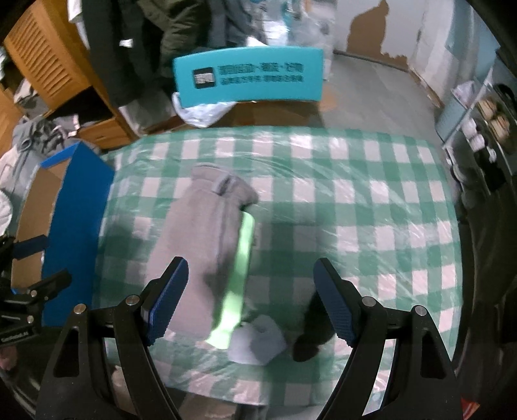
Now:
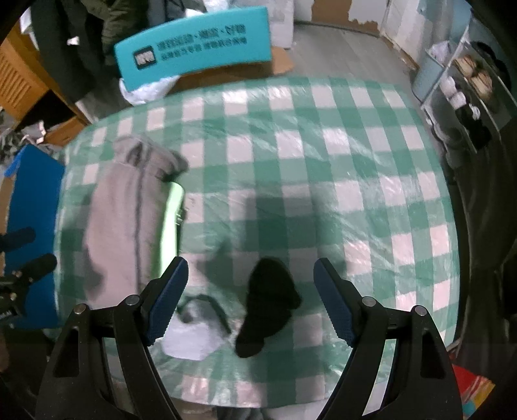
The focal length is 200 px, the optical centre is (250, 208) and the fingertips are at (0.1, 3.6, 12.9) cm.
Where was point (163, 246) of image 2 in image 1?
[237, 268]
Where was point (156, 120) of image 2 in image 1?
[225, 149]
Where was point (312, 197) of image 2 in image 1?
[358, 237]
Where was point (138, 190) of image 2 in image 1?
[223, 218]
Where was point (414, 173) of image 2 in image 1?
[434, 221]
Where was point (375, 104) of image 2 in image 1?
[411, 160]
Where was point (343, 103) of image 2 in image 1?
[386, 158]
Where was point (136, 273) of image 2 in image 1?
[217, 292]
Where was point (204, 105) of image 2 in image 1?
[273, 143]
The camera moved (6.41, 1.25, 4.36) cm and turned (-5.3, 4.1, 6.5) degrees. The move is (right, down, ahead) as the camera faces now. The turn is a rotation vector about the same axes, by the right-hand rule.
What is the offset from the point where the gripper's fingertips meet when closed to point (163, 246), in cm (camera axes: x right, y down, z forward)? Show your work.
In image 1: (237, 268)
Lens distortion: too large to triangulate
Depth ≈ 19.6 cm
Right of the camera ≈ -9.2 cm
Down from the camera ≈ 4.0 cm
From the fingertips = (right, down, depth) - fingertips = (-9.2, 4.0, 19.6) - (0.1, 3.6, 12.9) = (-9.3, 0.4, 6.7) cm
Between the fingers? no
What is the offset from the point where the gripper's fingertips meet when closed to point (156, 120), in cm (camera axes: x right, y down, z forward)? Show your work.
In image 1: (225, 149)
Lens distortion: too large to triangulate
Depth ≈ 24.6 cm
Right of the camera ≈ -13.6 cm
Down from the camera ≈ -12.8 cm
From the fingertips = (right, down, depth) - fingertips = (-13.6, -12.8, 24.6) - (0.1, 3.6, 12.9) = (-13.7, -16.4, 11.7) cm
Between the fingers? no
